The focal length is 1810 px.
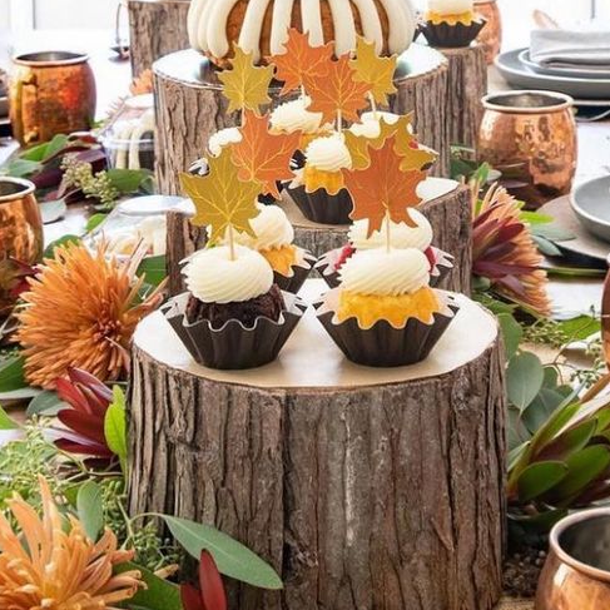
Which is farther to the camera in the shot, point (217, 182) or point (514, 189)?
point (514, 189)

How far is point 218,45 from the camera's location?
4.66ft

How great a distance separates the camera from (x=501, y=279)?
135cm

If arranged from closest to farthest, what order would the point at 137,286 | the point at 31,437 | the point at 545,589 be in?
1. the point at 545,589
2. the point at 31,437
3. the point at 137,286

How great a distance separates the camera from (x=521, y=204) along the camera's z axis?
1.45 m

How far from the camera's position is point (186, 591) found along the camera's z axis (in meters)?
0.80

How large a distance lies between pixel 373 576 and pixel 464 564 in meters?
0.05

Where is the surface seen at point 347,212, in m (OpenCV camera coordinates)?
(0.03, -0.06, 1.12)

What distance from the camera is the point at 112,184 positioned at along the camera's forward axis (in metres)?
1.66

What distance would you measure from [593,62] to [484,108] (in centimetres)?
58

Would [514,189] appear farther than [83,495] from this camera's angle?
Yes

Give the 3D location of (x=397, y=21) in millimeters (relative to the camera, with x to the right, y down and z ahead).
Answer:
(73, -223, 1417)

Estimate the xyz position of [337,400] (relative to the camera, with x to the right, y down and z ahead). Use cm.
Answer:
(1, 4, 82)

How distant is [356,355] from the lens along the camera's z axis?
0.84 m

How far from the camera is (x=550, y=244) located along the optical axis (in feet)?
5.00

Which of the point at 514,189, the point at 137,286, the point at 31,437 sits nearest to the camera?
the point at 31,437

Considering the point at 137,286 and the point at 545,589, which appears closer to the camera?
the point at 545,589

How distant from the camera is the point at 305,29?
1.39 m

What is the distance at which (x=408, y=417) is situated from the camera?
2.71 ft

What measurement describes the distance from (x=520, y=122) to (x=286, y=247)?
2.64 ft

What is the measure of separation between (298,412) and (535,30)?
1.71 metres

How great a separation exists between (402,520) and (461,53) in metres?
1.02

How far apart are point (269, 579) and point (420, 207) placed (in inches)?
15.8
